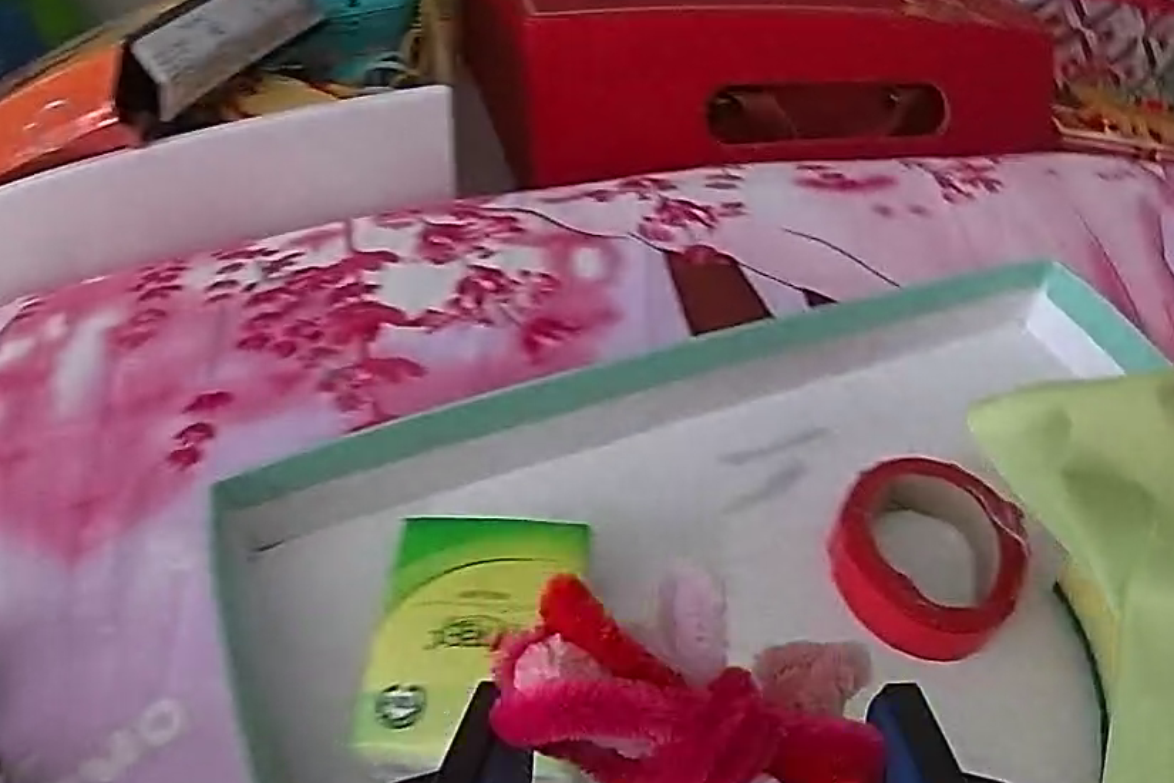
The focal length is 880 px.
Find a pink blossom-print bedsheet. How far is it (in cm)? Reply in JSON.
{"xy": [10, 470], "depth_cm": 23.0}
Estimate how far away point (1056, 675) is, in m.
0.224
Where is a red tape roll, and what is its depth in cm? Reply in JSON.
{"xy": [895, 611], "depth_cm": 21.9}
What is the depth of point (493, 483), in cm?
24.8
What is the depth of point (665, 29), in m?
0.396
